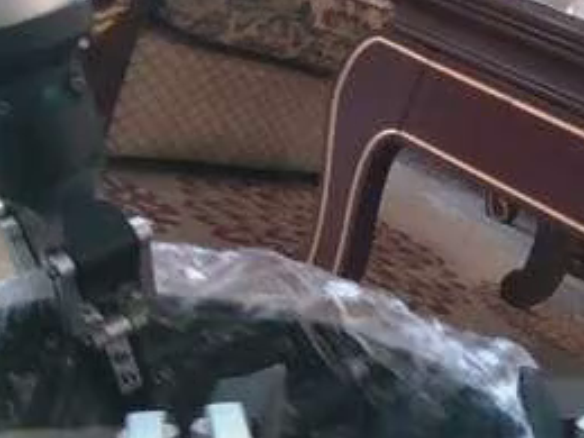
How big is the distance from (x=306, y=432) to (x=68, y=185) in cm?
14.8

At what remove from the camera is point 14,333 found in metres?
0.335

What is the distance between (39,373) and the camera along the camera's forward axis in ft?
1.147

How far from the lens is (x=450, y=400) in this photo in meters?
0.350

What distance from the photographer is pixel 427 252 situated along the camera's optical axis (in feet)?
6.017

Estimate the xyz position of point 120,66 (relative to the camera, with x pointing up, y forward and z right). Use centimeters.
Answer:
(24.2, 140.6, -26.8)

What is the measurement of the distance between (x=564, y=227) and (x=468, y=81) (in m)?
0.204

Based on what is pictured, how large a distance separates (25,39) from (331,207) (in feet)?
2.742

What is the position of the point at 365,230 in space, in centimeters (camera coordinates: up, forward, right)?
(-1.4, 113.3, 9.5)

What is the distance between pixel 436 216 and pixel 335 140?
108.8 centimetres

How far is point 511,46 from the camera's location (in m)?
0.964

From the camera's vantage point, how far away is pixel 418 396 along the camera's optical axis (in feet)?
1.179

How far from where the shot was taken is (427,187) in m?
2.448

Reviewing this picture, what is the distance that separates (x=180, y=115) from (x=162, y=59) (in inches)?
4.87

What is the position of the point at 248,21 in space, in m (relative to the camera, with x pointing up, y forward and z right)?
(0.330, 1.471, -0.071)

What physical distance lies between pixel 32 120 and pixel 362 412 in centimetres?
17.8

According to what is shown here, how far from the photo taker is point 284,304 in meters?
0.392

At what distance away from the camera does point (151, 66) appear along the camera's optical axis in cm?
145.3
